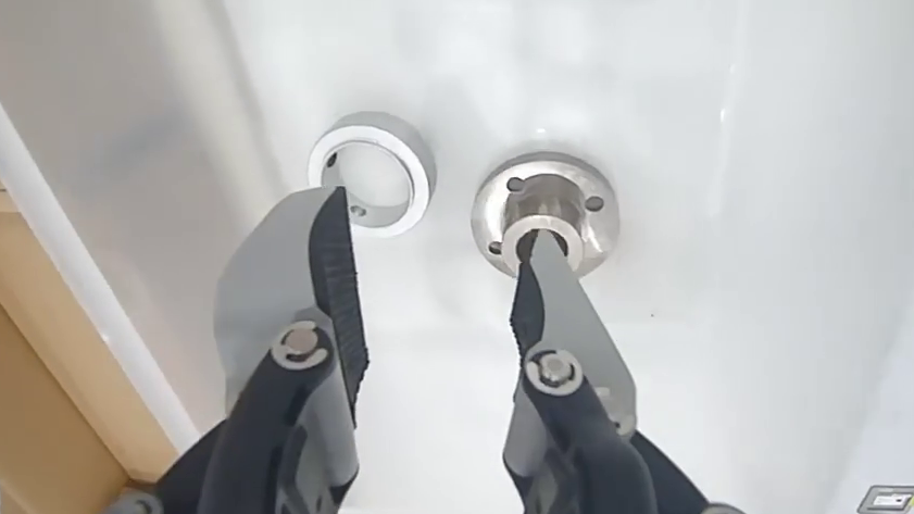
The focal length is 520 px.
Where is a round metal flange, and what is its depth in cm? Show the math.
Location: (560, 195)
Edges: (472, 214), (618, 214)
Size in the image = 618 - 472 = 146 px
Physical size: about 5.5 cm
Distance = focal length * physical size / size in the image = 520 * 5.5 / 146 = 19.6 cm
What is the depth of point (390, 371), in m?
0.275
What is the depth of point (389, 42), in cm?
18.1
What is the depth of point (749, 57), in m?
0.160
